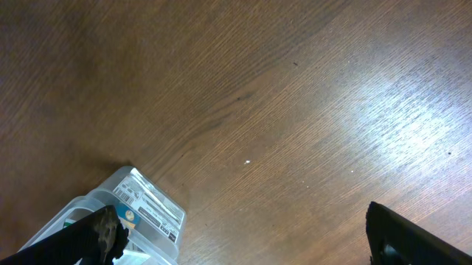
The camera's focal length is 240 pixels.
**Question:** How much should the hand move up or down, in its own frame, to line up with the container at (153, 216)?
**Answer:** Move 12.8 cm down.

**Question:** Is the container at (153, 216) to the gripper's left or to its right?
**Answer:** Left, judging by the image.

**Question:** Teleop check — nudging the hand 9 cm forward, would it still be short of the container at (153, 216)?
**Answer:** Yes.

